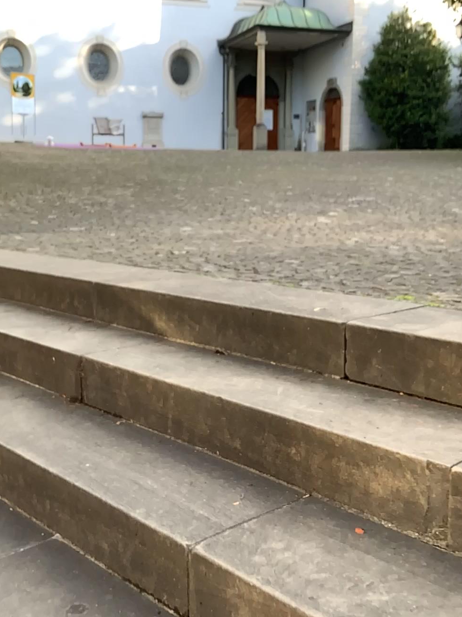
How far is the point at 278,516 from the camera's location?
4.90 feet

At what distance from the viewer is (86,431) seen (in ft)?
6.60

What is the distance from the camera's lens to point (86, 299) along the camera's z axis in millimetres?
2853

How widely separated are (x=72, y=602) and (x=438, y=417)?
0.84m

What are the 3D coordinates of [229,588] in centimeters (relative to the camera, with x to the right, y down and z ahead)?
(0, 48, 132)

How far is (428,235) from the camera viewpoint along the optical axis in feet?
14.7

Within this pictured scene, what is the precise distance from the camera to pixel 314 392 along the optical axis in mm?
1825

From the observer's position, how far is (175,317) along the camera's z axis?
7.97ft

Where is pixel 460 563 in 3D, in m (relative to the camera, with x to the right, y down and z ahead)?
(0.39, 0.44, 1.34)

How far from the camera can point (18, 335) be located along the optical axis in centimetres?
254

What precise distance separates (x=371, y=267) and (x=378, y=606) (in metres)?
2.72

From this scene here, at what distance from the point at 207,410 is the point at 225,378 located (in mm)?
133

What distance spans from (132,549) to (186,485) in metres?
0.20

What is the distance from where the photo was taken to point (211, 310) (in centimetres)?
231

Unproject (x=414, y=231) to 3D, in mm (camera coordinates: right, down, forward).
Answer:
(1098, -459, 4598)

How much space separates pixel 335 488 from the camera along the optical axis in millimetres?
1551
